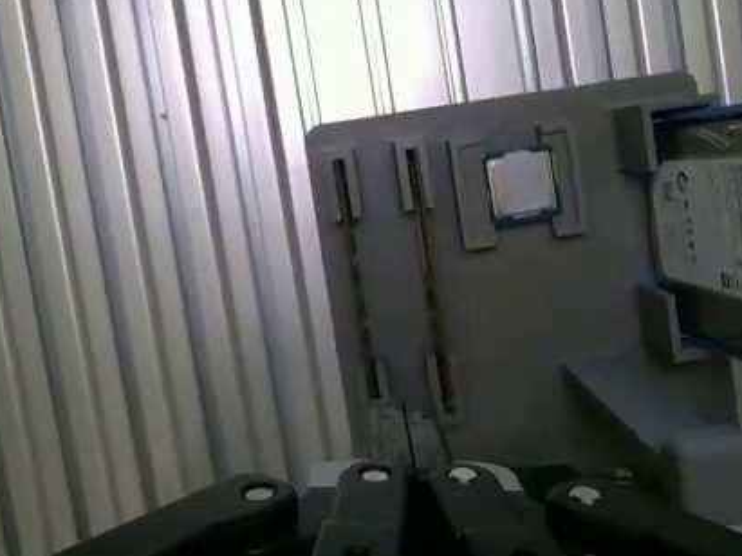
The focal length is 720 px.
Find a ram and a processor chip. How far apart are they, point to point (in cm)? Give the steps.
Ram: pixel (358, 282), depth ≈ 37.0 cm
Processor chip: pixel (519, 186), depth ≈ 35.9 cm
Offset across the image ≈ 9.4 cm
Depth offset = 37.0 - 35.9 = 1.1 cm
Distance = √(offset across the image² + depth offset²) = √(9.4² + 1.1²) = 9.5 cm
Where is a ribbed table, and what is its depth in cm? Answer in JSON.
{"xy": [96, 230], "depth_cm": 37.8}
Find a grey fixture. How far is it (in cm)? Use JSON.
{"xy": [495, 322], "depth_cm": 37.3}
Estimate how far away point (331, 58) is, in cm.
37.4
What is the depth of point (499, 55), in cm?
37.3
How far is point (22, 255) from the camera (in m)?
0.38
